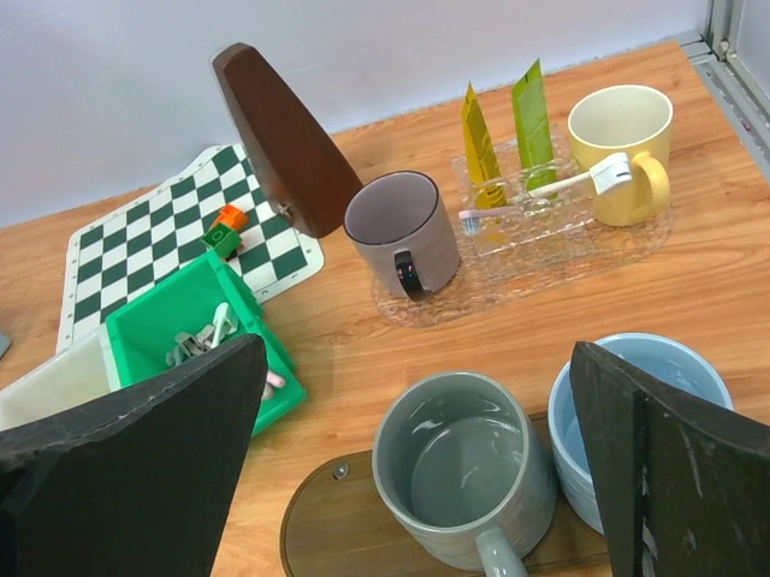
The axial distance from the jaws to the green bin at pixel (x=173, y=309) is 22.5 cm.
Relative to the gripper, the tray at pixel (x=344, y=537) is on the left.
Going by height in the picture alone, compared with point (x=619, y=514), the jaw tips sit higher.
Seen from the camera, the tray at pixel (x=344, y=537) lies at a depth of 35.5 cm.
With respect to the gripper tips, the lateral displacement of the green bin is 25.5 cm left.
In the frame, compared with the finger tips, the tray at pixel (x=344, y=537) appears lower.
